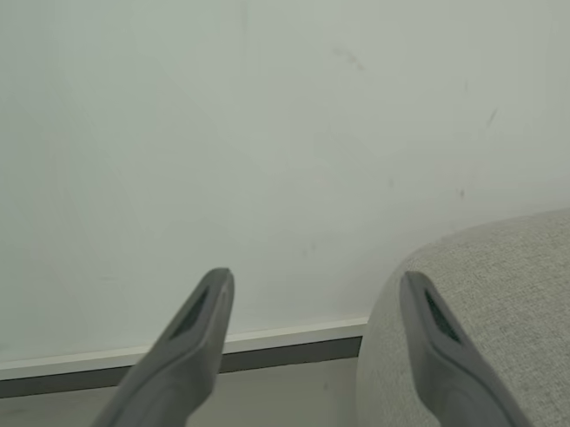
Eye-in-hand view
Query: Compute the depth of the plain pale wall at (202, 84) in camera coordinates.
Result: ~48.4 cm
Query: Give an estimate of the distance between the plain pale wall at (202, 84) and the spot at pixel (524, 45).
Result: ~35.2 cm
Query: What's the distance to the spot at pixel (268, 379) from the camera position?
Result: ~63.1 cm
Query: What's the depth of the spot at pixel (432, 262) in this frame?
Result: ~28.2 cm
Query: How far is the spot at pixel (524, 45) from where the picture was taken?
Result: ~45.4 cm
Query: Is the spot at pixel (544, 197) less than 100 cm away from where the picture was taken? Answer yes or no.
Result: yes
